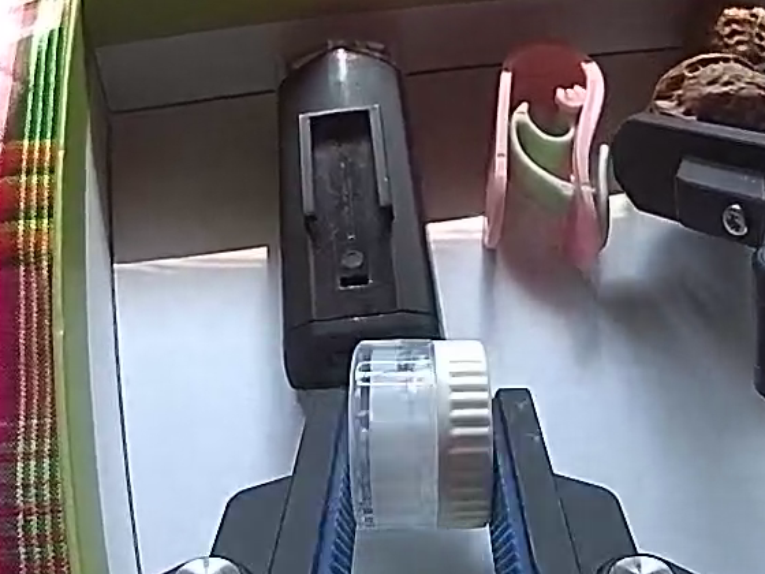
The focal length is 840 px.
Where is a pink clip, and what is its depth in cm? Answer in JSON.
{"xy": [549, 78], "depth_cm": 16.9}
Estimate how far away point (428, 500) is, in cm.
10.7
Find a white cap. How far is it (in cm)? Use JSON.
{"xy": [420, 398], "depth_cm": 10.7}
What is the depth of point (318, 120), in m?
0.152
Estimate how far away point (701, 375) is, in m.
0.151
